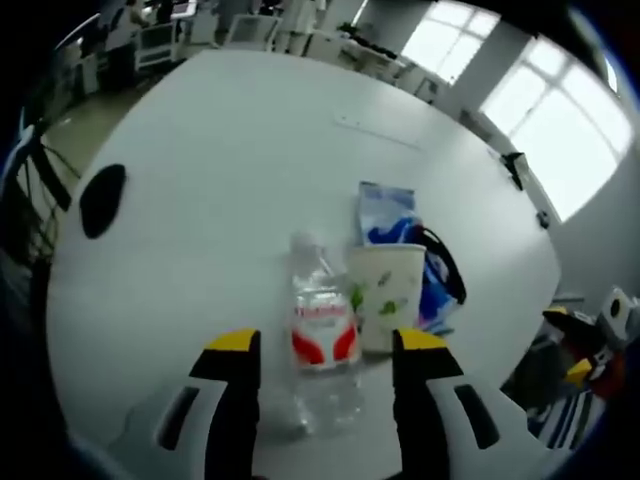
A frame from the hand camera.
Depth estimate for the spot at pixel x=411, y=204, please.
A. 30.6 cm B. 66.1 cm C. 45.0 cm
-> A.
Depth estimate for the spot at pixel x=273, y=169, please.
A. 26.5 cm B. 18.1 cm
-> A.
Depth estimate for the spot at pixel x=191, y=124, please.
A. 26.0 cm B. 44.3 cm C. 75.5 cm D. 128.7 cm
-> A.
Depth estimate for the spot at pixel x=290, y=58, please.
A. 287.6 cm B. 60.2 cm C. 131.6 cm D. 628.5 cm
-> B.
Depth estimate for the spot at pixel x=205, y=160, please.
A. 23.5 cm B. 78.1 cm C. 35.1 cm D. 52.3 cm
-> A.
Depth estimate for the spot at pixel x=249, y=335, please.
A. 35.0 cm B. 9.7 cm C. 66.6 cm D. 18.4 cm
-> B.
